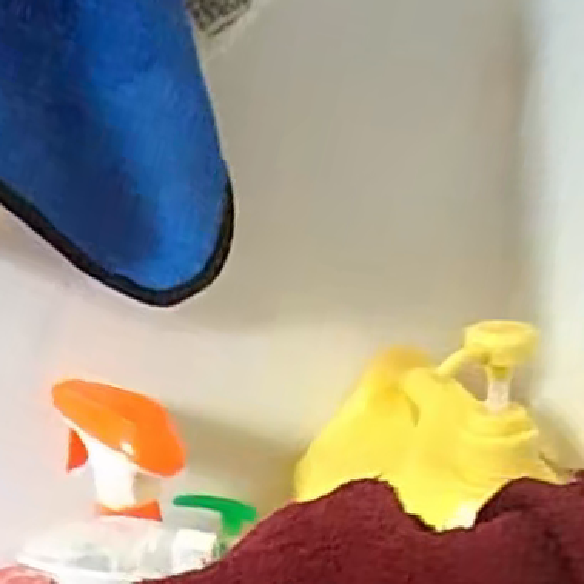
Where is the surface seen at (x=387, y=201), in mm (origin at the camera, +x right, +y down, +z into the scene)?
(60, -57, 679)

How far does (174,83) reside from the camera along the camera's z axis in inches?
17.26

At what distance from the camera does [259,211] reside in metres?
0.73

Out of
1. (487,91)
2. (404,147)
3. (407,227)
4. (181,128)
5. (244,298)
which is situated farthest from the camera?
(244,298)

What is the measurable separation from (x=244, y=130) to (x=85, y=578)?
1.017 ft

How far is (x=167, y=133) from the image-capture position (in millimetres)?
459

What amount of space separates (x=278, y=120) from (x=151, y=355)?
0.526 ft

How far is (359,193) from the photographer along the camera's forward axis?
0.68 meters

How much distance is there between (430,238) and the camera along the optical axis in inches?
27.37

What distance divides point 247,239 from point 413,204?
0.439ft

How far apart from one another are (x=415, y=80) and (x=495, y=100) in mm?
42

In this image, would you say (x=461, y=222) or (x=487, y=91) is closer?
(x=487, y=91)

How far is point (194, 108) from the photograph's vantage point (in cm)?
43.4

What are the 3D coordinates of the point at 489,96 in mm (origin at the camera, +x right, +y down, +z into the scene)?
(100, -100, 557)

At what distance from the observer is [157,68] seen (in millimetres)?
443

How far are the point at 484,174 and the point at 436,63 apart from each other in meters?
0.10

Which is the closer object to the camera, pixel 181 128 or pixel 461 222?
pixel 181 128

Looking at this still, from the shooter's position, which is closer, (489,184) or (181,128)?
(181,128)

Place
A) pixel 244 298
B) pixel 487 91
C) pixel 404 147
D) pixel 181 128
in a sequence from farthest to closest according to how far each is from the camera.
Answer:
pixel 244 298 > pixel 404 147 > pixel 487 91 > pixel 181 128

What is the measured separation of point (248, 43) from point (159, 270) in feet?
0.48

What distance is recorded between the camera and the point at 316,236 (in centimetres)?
72.8

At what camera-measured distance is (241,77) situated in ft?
1.94

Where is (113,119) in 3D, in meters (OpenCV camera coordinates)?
(-0.084, -0.080, 0.482)
